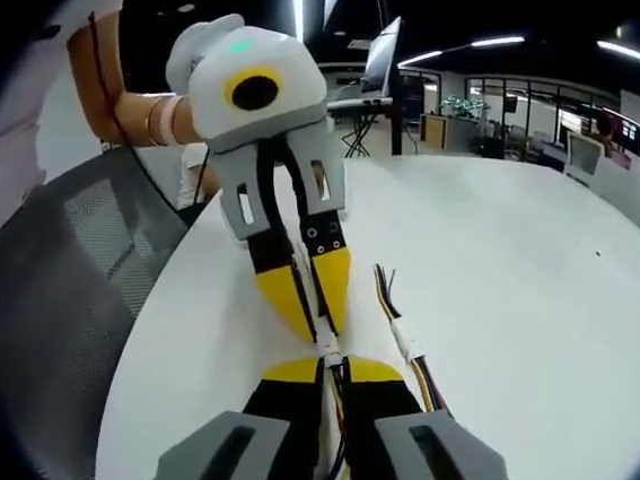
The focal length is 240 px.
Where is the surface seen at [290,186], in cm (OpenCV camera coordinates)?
(-5.4, -9.8, 43.2)

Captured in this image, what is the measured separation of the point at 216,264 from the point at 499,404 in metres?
0.281

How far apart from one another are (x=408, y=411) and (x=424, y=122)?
5481mm

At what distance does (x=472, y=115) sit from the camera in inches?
160.63

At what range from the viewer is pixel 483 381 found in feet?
0.338

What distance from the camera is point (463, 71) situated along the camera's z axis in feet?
13.896

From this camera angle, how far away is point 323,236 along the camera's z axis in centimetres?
13.3

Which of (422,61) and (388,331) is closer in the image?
(388,331)

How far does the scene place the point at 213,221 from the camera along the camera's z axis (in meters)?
0.343

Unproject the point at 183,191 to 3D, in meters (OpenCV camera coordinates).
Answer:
(-0.546, -0.200, 0.832)

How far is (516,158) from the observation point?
3.279 meters

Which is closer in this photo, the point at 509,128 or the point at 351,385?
the point at 351,385

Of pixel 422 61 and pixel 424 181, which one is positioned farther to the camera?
pixel 422 61

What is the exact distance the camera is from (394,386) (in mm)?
75

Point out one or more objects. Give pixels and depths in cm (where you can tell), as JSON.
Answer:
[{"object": "spare cable", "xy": [403, 338]}, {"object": "table", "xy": [524, 296], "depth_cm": 15.1}, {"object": "grey mesh chair", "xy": [61, 284]}]

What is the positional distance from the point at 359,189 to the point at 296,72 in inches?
11.94

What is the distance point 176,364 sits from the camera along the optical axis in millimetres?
137

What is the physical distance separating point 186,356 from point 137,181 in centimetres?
25.6
